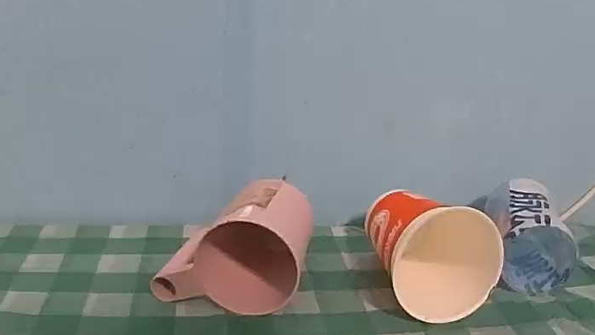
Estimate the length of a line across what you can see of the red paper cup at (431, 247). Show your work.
Physical size ≈ 8.4 cm
Edges: (414, 319), (442, 206)
Size in the image = √((442 - 414)² + (319 - 206)²) = 116 px
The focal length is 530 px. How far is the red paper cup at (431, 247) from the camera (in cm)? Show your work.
Depth = focal length × physical size / size in the image = 530 × 8.4 / 116 = 38.4 cm
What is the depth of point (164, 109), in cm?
44.4
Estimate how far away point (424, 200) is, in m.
0.403
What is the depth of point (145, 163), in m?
0.461
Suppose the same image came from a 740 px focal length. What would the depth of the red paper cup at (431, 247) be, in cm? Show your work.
Depth = focal length × physical size / size in the image = 740 × 8.4 / 116 = 53.6 cm
